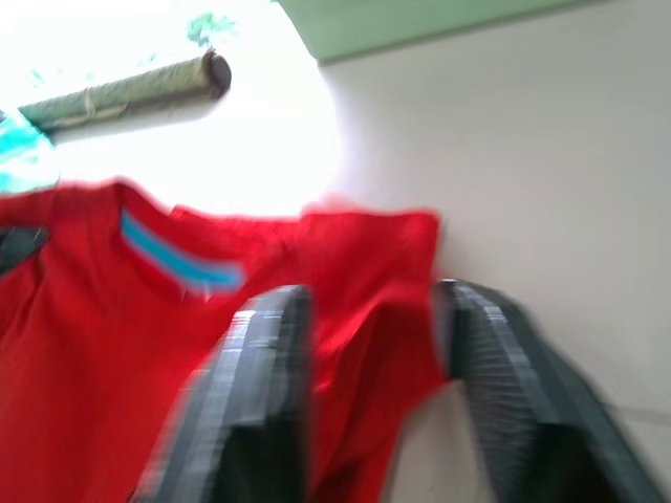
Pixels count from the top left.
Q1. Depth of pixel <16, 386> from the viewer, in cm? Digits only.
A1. 16.2

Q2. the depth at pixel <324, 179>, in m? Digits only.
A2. 0.217

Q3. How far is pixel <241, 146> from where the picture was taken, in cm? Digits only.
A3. 27.9

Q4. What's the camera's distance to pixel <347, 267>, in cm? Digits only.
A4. 14.1

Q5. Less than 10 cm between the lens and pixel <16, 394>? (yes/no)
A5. No

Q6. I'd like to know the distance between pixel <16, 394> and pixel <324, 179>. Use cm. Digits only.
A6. 16.3

